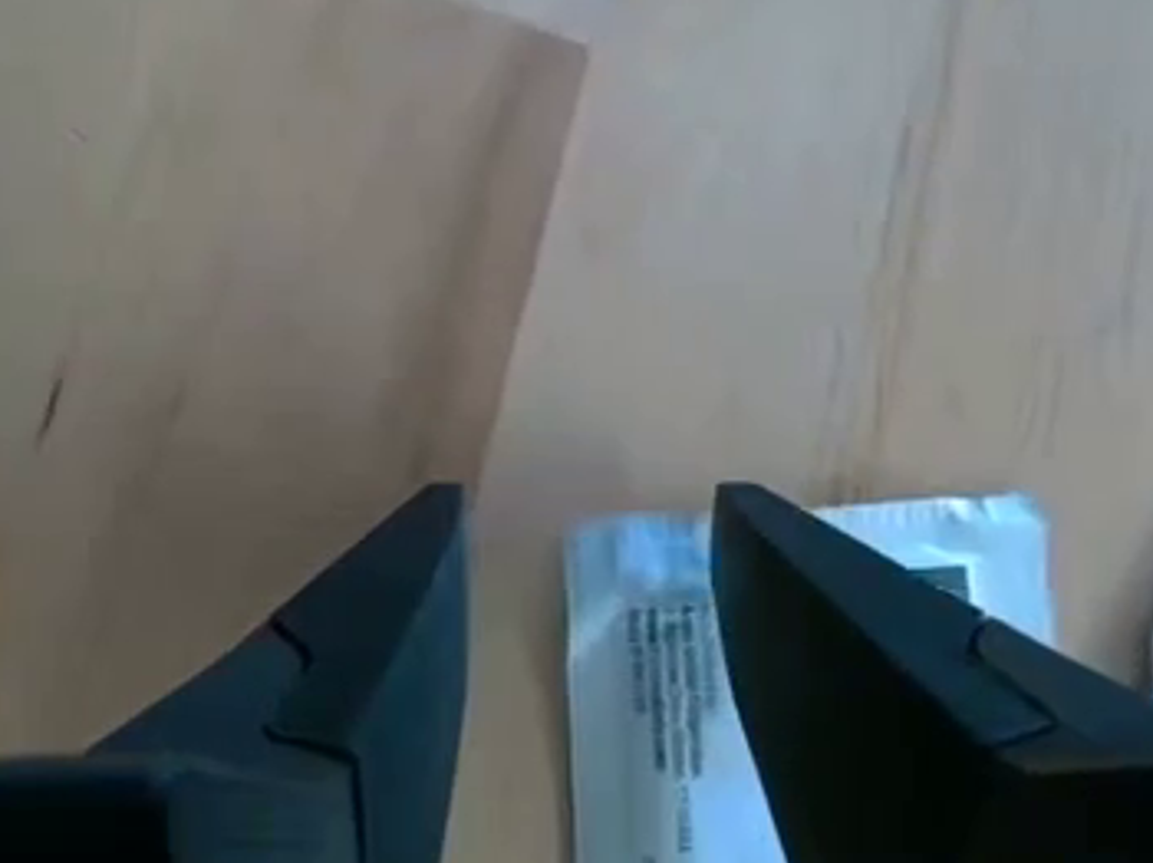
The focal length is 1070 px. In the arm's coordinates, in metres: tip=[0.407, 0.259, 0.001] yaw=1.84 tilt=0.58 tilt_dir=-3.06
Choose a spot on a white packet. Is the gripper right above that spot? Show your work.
White packet: pixel (676, 861)
Where the gripper would land: (593, 526)
Error right in the picture ~ 0.010 m
Error up in the picture ~ -0.036 m
Picture right, in the arm's axes = (cos(yaw), sin(yaw)) = (cos(1.84), sin(1.84)) = (-0.266, 0.964)
Picture up, in the arm's axes = (-sin(yaw), cos(yaw)) = (-0.964, -0.266)
Move = error right * picture right + error up * picture up = 0.010 * (-0.266, 0.964) + (-0.036) * (-0.964, -0.266) = (0.032, 0.019) m
New position = tip + move = (0.407, 0.259) + (0.032, 0.019) = (0.439, 0.278) m
Distance to move = sqrt(0.032**2 + 0.019**2) = 0.037 m
Lined up (within 0.02 m)? 0.037 >= 0.02, so no
